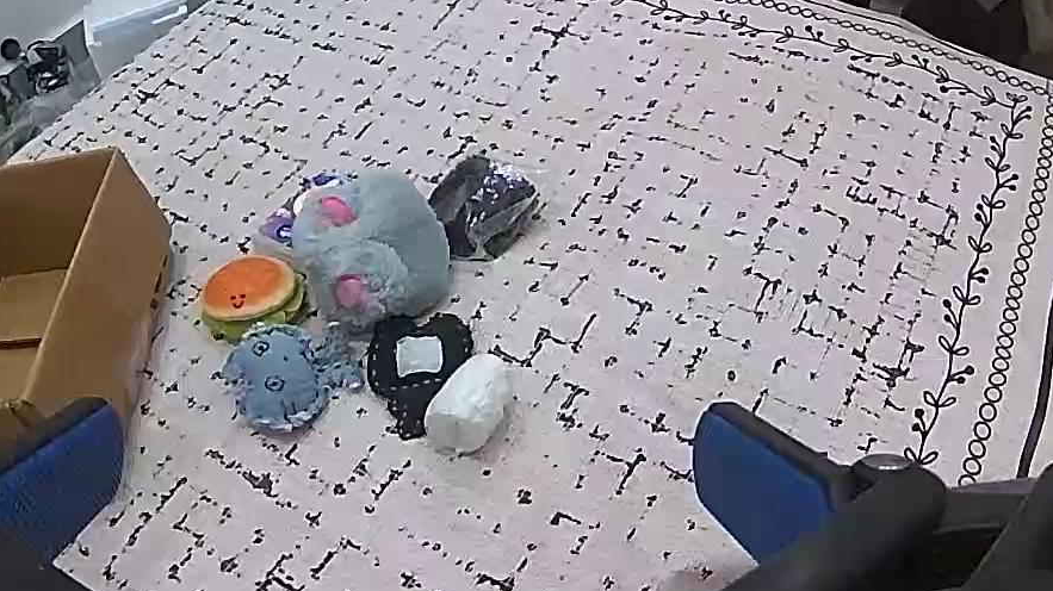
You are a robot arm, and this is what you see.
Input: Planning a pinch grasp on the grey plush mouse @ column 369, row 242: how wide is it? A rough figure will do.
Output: Roughly 8 centimeters.
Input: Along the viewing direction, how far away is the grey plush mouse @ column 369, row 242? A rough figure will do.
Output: That's 46 centimeters.
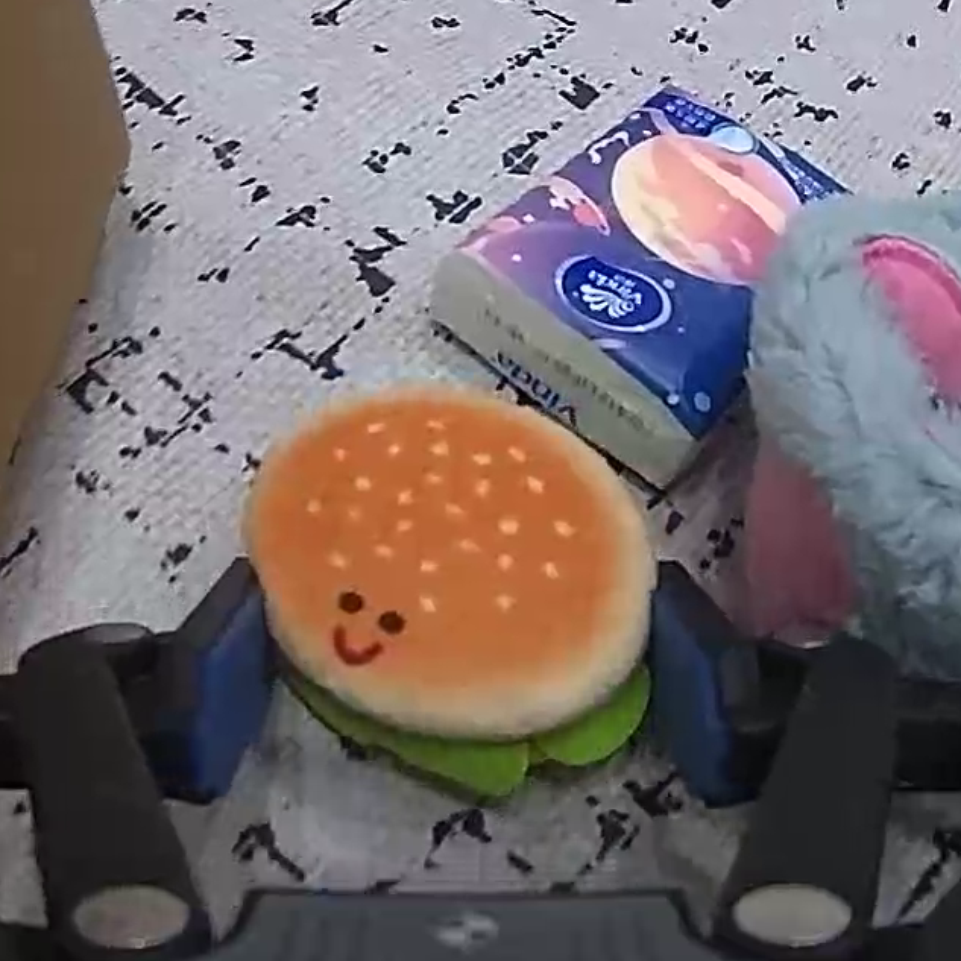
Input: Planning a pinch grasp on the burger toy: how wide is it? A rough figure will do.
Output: Roughly 4 centimeters.
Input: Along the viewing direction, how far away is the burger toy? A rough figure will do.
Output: That's 13 centimeters.
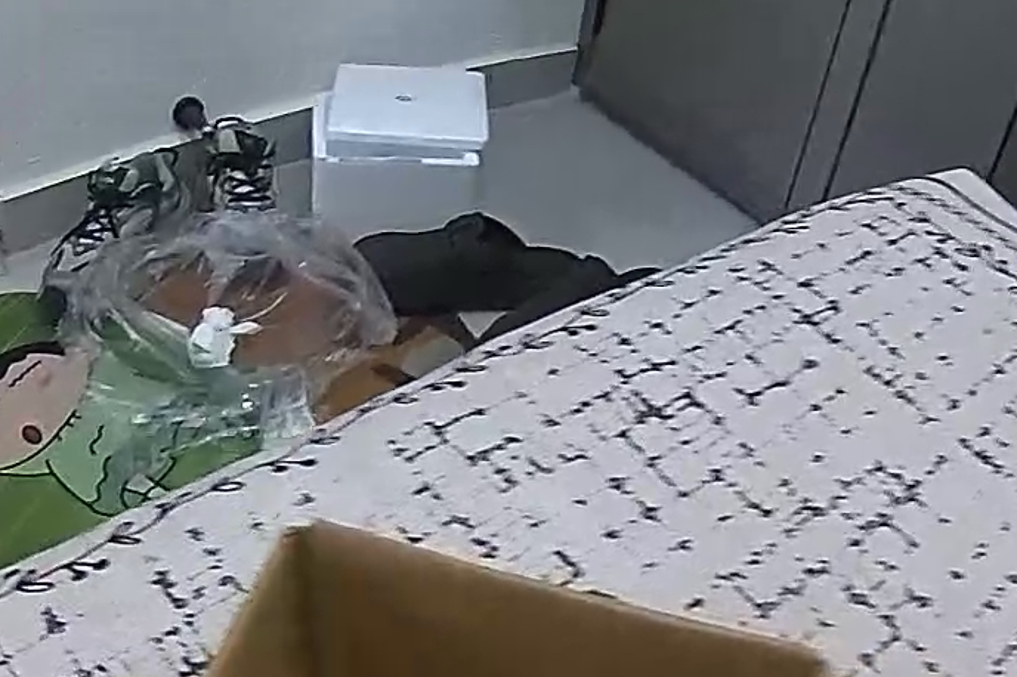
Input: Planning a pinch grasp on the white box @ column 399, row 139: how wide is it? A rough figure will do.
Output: Roughly 20 centimeters.
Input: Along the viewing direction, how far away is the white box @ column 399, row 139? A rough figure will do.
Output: That's 122 centimeters.
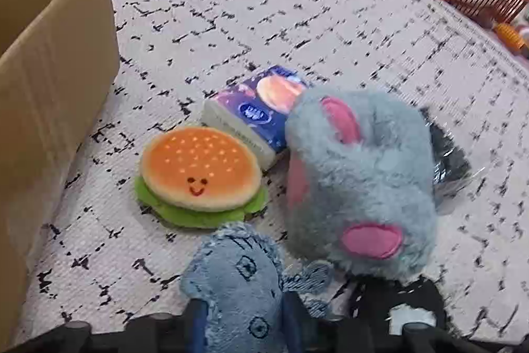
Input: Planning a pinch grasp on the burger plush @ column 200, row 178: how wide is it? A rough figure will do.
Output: Roughly 6 centimeters.
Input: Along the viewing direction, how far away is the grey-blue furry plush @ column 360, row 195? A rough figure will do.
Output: That's 15 centimeters.
